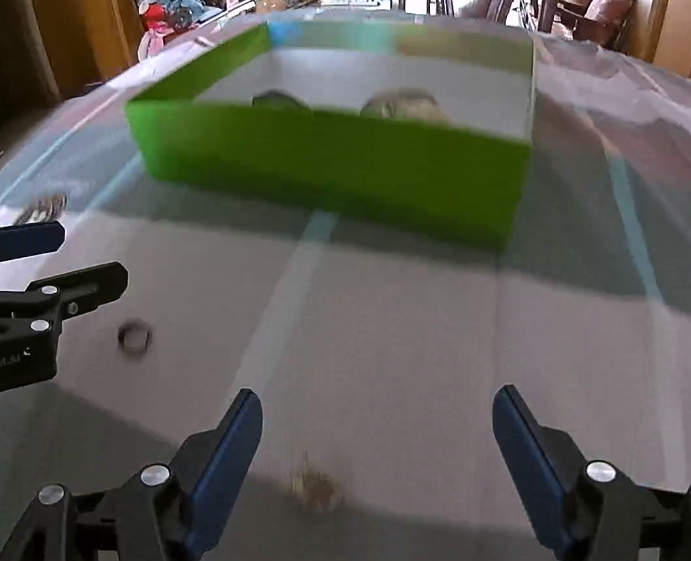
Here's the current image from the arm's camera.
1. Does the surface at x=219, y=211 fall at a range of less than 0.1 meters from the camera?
no
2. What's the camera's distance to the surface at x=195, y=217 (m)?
Close to 0.260 meters.
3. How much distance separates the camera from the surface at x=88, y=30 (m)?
I'd estimate 2.280 meters.
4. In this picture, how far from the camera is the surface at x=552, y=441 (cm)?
About 8.0 centimeters.
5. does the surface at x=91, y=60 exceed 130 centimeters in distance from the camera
yes
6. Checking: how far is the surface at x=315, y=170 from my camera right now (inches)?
8.8 inches or so.
